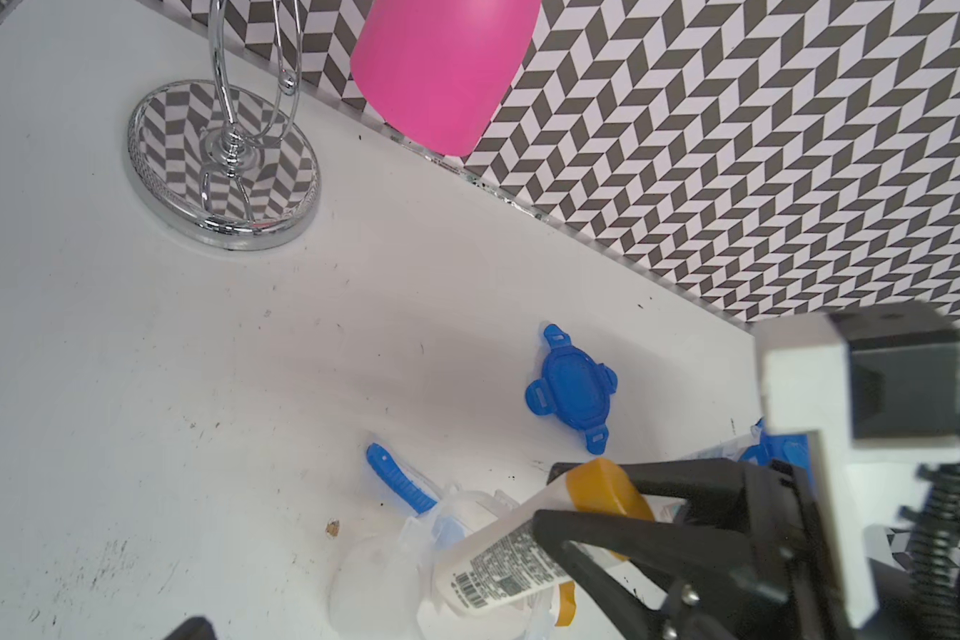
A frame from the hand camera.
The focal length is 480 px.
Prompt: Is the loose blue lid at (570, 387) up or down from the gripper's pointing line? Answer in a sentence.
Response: For pointing at the loose blue lid at (570, 387), the required vertical shift in the end effector's frame is down.

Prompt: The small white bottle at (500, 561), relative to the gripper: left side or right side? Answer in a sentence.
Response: In this image, the small white bottle at (500, 561) sits on the gripper's right.

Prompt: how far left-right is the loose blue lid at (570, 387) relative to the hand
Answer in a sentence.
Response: The horizontal offset in the image from the tool tip to the loose blue lid at (570, 387) is 14.7 cm right.

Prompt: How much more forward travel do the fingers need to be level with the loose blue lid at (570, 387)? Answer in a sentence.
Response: The loose blue lid at (570, 387) lies ahead of the gripper tips, along the gripper axis, by 36.3 cm.

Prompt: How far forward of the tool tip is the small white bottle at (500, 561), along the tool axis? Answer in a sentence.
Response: Looking down the gripper's axis, the fingertips are behind the small white bottle at (500, 561) by 9.8 cm.

